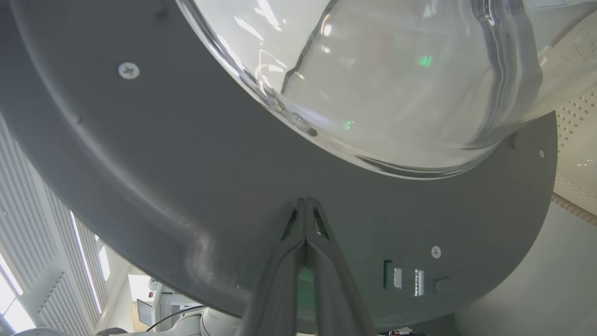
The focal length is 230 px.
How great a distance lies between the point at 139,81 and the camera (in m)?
0.086
